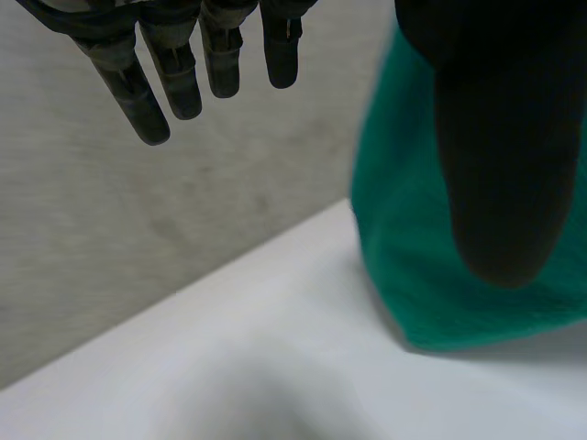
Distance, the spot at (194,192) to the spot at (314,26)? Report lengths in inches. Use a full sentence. The Euclidean distance from the spot at (194,192) to the spot at (314,26) measures 16.9 inches.
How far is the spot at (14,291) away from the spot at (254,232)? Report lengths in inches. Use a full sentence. The straight-line distance between the spot at (14,291) and the spot at (254,232) is 14.6 inches.
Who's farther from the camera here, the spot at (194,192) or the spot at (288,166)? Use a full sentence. Of the spot at (194,192) and the spot at (288,166), the one farther from the camera is the spot at (288,166).
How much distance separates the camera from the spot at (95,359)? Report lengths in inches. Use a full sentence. The estimated depth of the spot at (95,359) from the camera is 18.6 inches.
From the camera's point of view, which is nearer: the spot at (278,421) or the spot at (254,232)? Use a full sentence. Out of the spot at (278,421) and the spot at (254,232), closest to the camera is the spot at (278,421).
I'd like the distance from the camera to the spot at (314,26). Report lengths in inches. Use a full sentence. In camera coordinates, the spot at (314,26) has a depth of 29.1 inches.
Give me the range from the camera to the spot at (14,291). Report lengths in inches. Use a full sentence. Along the camera's viewing axis, the spot at (14,291) is 19.2 inches out.
